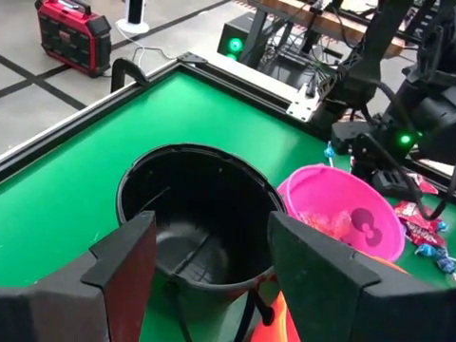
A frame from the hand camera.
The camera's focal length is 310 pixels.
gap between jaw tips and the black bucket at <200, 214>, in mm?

around 317 mm

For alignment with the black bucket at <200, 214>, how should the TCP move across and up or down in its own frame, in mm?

6 mm to the right and 142 mm down

